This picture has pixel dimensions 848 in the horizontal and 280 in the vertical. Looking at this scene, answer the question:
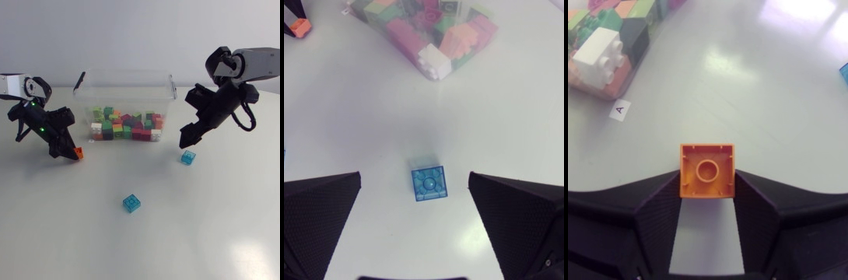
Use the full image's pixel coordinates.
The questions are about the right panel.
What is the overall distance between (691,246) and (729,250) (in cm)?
3.1

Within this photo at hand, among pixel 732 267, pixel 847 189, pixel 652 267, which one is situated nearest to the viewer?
pixel 652 267

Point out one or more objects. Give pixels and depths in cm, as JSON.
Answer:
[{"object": "small white label", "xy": [619, 110], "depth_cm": 13.6}, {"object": "orange duplo brick", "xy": [707, 171], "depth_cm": 11.0}]

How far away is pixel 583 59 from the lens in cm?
8.1

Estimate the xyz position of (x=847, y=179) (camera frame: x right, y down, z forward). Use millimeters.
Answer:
(151, 46, 144)

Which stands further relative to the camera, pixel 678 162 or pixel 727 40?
pixel 727 40

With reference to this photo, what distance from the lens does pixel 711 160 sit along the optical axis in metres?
0.107

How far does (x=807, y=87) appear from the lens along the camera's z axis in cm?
16.1

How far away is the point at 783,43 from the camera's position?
17.1cm

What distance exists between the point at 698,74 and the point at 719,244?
0.473 feet

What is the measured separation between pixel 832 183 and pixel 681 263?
15.7 centimetres

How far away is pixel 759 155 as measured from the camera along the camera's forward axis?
140mm

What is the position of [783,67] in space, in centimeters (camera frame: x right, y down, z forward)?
(8.0, -7.5, 16.2)

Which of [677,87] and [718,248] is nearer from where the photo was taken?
[718,248]

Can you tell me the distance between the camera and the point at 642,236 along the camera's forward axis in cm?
4.5

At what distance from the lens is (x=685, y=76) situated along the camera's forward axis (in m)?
0.148

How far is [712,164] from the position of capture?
0.352ft

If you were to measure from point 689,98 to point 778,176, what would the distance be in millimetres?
100
